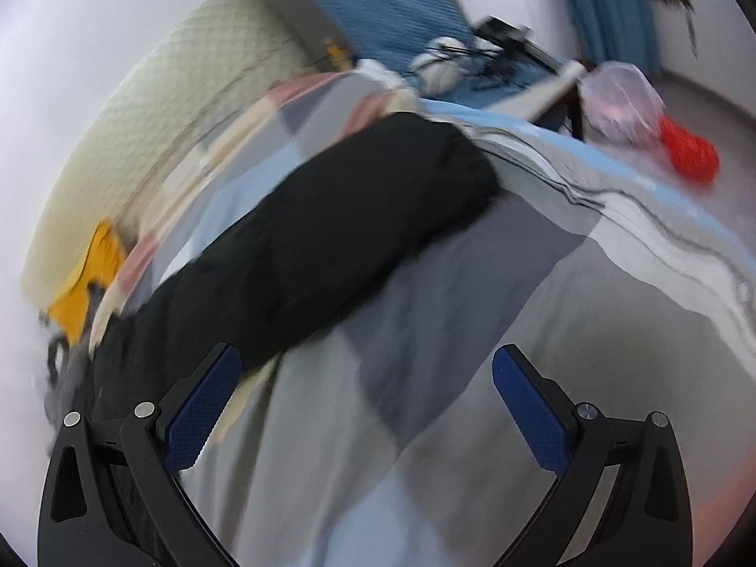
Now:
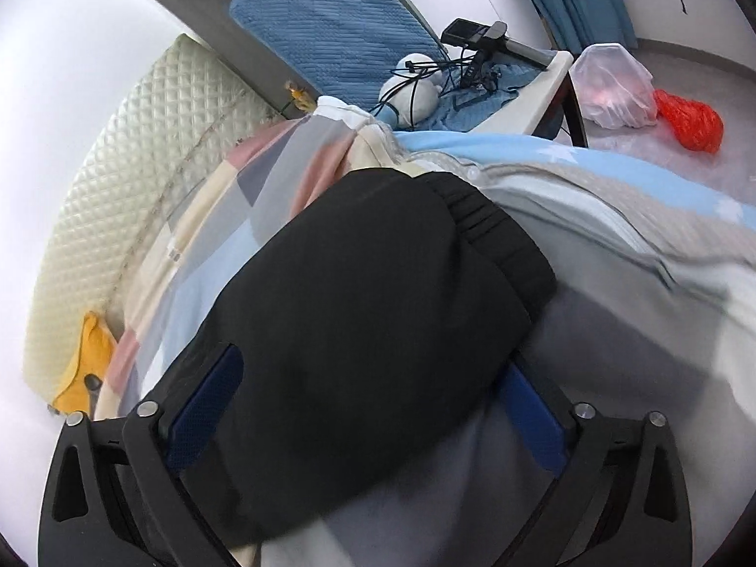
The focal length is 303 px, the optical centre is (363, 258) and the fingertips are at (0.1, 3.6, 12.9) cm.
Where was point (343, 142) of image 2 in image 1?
[381, 97]
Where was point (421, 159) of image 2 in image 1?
[437, 117]
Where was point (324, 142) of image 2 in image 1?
[364, 94]
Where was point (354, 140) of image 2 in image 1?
[390, 97]
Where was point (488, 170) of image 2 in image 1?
[477, 129]
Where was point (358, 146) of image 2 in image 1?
[392, 101]
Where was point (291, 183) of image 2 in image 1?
[336, 118]
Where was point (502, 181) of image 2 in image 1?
[483, 136]
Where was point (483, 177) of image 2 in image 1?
[473, 133]
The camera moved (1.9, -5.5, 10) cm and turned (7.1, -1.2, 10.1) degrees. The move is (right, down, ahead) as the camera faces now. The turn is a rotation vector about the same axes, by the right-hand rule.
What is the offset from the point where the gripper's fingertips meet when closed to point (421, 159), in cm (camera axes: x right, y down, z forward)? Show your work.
Match in image 1: (437, 117)
Lens distortion: too large to triangulate
Estimated depth ≈ 22.1 cm
Right of the camera ≈ 4.5 cm
Down from the camera ≈ -7.6 cm
From the fingertips = (right, down, depth) - fingertips = (4.5, -7.6, 22.1) - (0.1, 3.6, 12.9) = (4.4, -11.2, 9.2) cm
Between the fingers? no
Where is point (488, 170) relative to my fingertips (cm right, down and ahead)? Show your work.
Match in image 1: (477, 129)
Lens distortion: too large to triangulate
Estimated depth ≈ 17.0 cm
Right of the camera ≈ 7.7 cm
Down from the camera ≈ -5.4 cm
From the fingertips = (right, down, depth) - fingertips = (7.7, -5.4, 17.0) - (0.1, 3.6, 12.9) = (7.6, -9.0, 4.1) cm
Between the fingers? no
